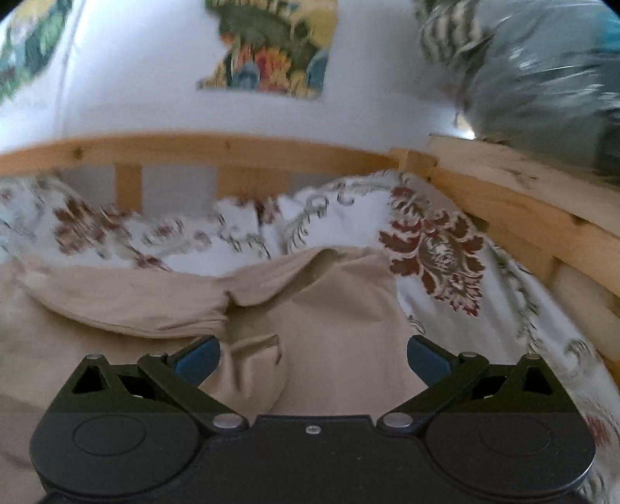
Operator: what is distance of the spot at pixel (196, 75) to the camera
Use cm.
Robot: It's 42.0 centimetres away.
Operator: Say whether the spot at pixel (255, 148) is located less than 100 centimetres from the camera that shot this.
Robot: yes
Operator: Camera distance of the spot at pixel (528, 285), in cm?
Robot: Estimated at 27.8 centimetres.
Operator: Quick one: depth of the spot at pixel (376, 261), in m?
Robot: 0.266 metres, roughly.
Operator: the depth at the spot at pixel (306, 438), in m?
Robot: About 0.051 metres from the camera.
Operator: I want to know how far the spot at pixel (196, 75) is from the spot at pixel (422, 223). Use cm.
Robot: Straight line: 47.3 centimetres.
